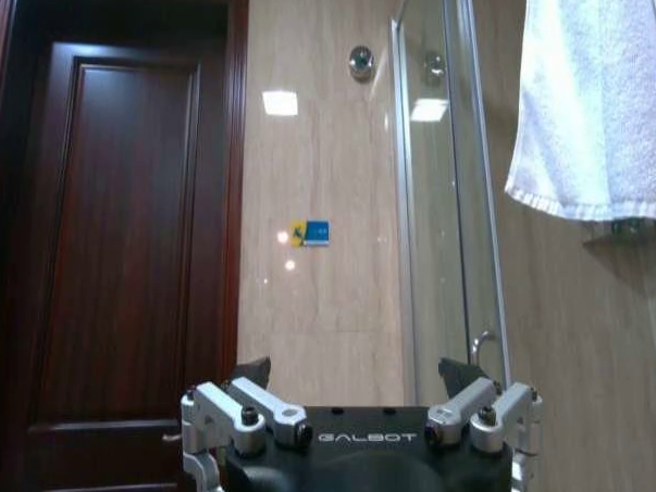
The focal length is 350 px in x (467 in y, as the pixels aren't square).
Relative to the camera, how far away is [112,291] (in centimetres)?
116.4

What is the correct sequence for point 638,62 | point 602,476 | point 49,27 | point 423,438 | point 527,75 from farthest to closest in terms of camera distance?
point 49,27 → point 602,476 → point 527,75 → point 638,62 → point 423,438

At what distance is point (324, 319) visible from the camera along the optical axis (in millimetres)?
1087

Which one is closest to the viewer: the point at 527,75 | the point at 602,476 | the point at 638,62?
the point at 638,62

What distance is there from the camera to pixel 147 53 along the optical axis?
1.332 m

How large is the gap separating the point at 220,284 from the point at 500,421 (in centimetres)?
103.1

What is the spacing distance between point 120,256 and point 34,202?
0.315 meters

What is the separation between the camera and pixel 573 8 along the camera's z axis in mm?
549

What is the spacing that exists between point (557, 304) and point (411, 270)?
1.812ft

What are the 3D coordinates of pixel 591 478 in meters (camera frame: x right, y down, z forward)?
(0.845, 0.560, 1.098)

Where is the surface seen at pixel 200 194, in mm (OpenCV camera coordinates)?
(-442, -134, 1245)

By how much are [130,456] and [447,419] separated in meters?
1.224

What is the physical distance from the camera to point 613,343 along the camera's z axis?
121.4 centimetres

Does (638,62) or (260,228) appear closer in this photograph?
(638,62)

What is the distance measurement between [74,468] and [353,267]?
3.104 ft

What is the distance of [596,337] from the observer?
47.31 inches

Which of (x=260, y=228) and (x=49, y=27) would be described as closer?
(x=260, y=228)

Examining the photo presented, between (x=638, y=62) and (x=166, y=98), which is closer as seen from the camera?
(x=638, y=62)

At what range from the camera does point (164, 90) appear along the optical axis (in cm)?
131.0

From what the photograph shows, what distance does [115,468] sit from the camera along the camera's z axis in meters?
1.066

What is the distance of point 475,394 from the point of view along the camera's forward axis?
0.461ft

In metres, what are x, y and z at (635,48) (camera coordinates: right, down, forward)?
(0.362, -0.174, 0.406)

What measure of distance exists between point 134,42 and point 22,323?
81.2cm
